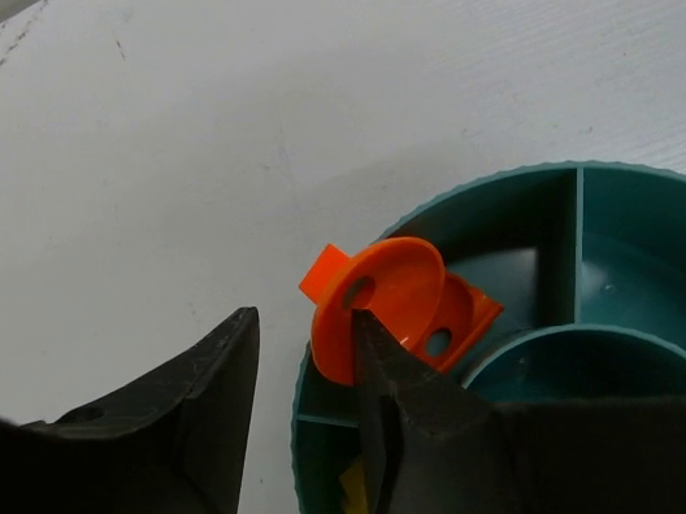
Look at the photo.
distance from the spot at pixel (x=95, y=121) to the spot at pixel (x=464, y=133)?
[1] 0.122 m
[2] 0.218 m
[2]

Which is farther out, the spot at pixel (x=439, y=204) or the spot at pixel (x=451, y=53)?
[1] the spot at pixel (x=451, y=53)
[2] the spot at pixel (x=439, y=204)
[1]

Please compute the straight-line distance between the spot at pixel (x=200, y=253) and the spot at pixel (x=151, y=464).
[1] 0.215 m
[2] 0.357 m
[1]

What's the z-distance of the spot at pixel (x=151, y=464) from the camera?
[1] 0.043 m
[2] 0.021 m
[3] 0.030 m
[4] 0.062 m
[4]

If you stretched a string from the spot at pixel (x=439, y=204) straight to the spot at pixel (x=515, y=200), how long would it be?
0.027 m

